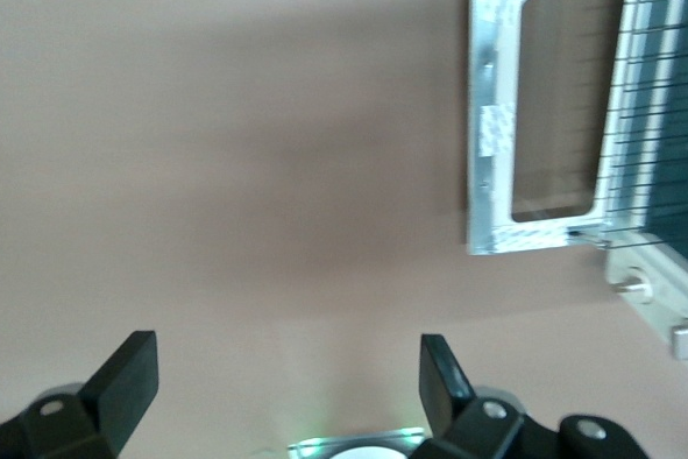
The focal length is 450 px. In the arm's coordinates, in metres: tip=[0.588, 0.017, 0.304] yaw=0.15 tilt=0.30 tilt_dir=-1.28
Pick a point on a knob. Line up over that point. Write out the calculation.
Knob: at (635, 284)
Where the gripper would land: (301, 104)
Gap right in the image ~ 0.319 m
Gap up in the image ~ -0.169 m
Image right, in the arm's axes = (cos(yaw), sin(yaw)) = (cos(0.15), sin(0.15)) = (0.989, 0.149)
Image up, in the arm's axes = (-sin(yaw), cos(yaw)) = (-0.149, 0.989)
Move = gap right * image right + gap up * image up = 0.319 * (0.989, 0.149) + (-0.169) * (-0.149, 0.989) = (0.341, -0.120) m
Goal = tip + move = (0.588, 0.017) + (0.341, -0.120) = (0.929, -0.103) m
Distance to move = sqrt(0.341**2 + (-0.120)**2) = 0.361 m
Lined up before moving (within 0.02 m)? 0.361 >= 0.02, so no
